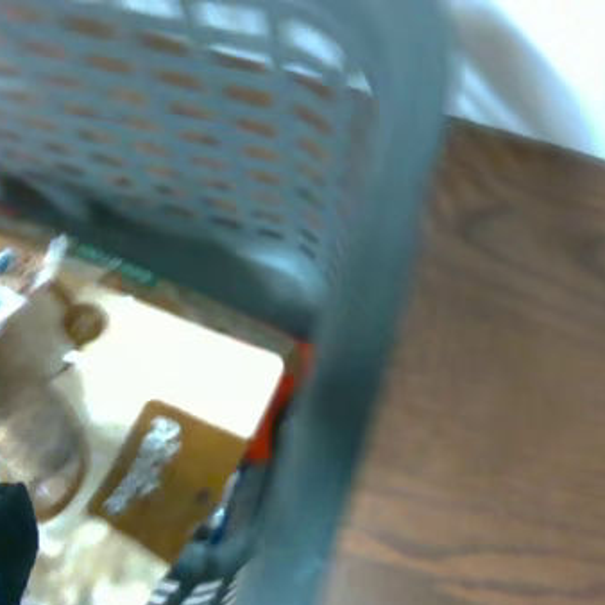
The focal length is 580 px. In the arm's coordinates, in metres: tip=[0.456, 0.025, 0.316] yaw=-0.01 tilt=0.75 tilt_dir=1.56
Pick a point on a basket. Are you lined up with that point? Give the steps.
Basket: pixel (204, 133)
Spot straight below the gripper: (346, 526)
Error right in the picture ≈ -0.077 m
Error up in the picture ≈ 0.196 m
Picture right, in the arm's axes = (cos(yaw), sin(yaw)) = (cos(-0.01), sin(-0.01)) = (1.000, -0.010)
Picture up, in the arm's axes = (-sin(yaw), cos(yaw)) = (0.010, 1.000)
Move = error right × picture right + error up × picture up = -0.077 × (1.000, -0.010) + 0.196 × (0.010, 1.000) = (-0.075, 0.197) m
Target = tip + move = (0.456, 0.025) + (-0.075, 0.197) = (0.381, 0.222) m
Distance to move = √((-0.075)² + 0.197²) = 0.211 m
Lined up (within 0.02 m)? 0.211 ≥ 0.02, so no
